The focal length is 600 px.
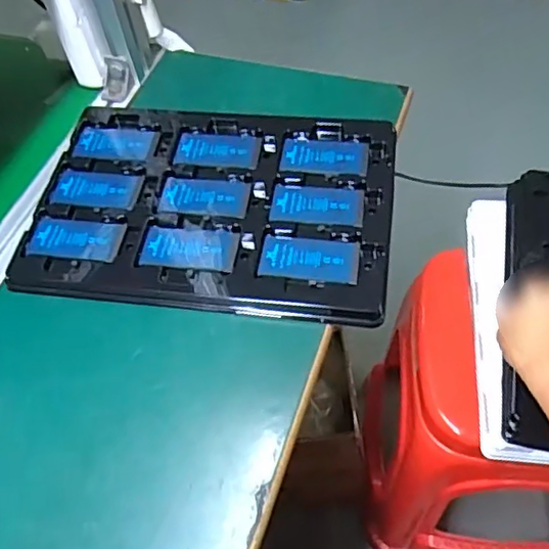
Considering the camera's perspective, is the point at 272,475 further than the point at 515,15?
No

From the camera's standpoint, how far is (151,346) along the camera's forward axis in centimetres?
49.3

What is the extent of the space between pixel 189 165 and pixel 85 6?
0.197m

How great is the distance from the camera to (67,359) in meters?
0.486

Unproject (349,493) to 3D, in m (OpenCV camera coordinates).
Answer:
(0.126, 0.369, 1.010)

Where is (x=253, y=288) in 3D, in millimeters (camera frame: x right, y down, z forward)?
(-18, 12, 507)

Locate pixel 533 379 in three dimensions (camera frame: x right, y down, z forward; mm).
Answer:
(224, 91, 519)

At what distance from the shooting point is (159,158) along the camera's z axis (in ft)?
1.952

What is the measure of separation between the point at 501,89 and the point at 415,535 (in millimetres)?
1619

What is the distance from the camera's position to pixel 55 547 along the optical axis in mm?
417

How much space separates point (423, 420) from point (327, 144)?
375mm

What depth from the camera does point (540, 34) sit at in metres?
1.939

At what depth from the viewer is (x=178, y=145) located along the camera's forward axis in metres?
0.604

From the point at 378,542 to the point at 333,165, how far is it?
2.521 ft

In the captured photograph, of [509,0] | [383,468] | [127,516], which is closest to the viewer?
[127,516]

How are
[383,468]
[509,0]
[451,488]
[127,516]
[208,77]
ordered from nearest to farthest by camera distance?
[127,516] → [208,77] → [451,488] → [383,468] → [509,0]

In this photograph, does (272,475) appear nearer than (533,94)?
Yes

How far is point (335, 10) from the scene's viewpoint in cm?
205.3

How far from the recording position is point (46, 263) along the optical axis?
1.735 feet

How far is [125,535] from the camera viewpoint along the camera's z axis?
0.418 metres

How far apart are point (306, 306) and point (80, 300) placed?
193mm

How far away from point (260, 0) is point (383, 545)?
1.715m

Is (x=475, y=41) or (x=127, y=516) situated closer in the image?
(x=127, y=516)
